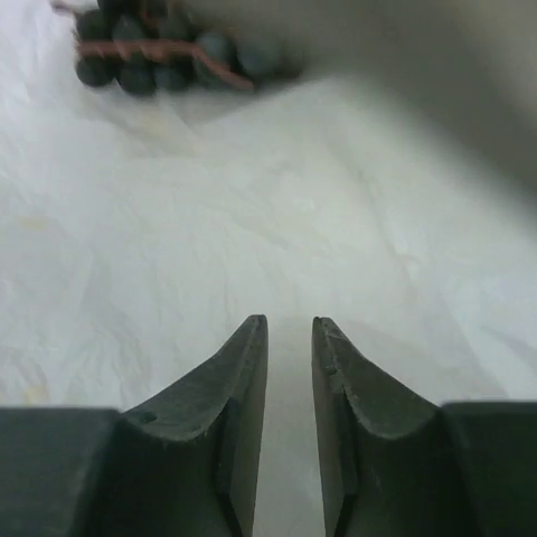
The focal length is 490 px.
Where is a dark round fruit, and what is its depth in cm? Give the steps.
Position in the image: (95, 69)
Edges: (76, 72), (114, 72)
Size in the image = 114 - 76 = 38 px
Actual size ~ 1.8 cm
Distance = focal length * actual size / size in the image = 490 * 1.8 / 38 = 23.2 cm
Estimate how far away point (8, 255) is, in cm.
22.3
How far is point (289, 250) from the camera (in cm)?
19.9
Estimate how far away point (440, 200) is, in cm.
19.6
